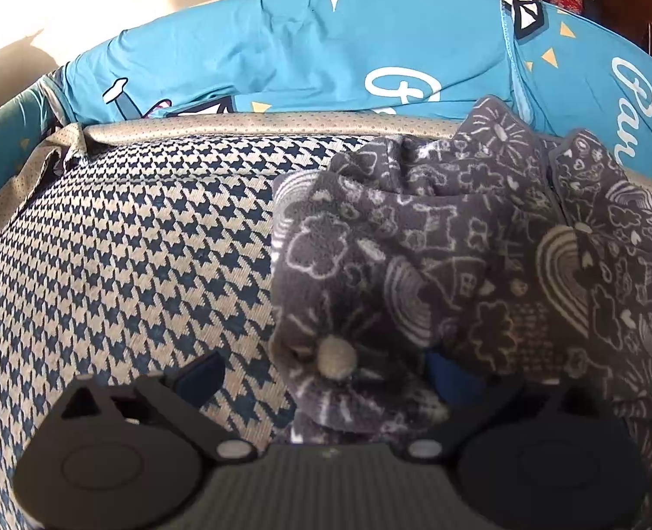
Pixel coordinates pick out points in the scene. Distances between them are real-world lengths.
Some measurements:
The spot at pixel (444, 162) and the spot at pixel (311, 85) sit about 178 mm from each other.
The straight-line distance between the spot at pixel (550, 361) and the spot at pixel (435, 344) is 61 mm.
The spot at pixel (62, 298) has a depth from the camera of 198 mm.
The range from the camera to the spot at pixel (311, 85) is 308 mm.
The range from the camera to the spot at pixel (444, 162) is 221 mm.
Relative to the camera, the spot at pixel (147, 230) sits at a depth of 237 mm.
